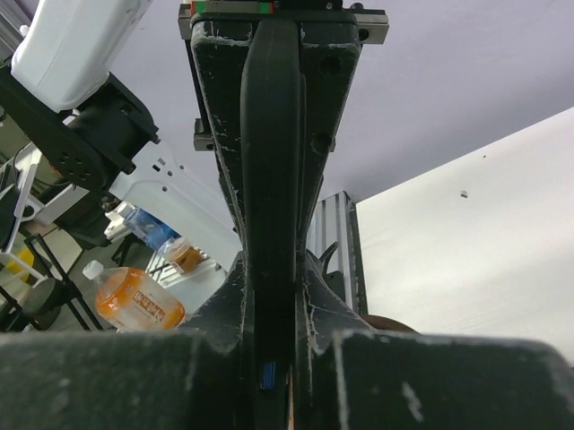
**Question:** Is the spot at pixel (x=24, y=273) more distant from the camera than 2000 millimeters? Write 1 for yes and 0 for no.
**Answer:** 1

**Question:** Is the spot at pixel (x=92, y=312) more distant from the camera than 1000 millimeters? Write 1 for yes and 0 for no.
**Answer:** 1

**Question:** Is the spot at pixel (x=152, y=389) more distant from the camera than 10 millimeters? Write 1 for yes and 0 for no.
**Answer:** 1

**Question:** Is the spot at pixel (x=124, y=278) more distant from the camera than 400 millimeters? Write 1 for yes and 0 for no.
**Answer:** 1

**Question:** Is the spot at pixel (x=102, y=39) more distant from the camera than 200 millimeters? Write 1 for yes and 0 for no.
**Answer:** 1

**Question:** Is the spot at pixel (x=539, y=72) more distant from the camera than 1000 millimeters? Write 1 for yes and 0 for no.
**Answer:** 0

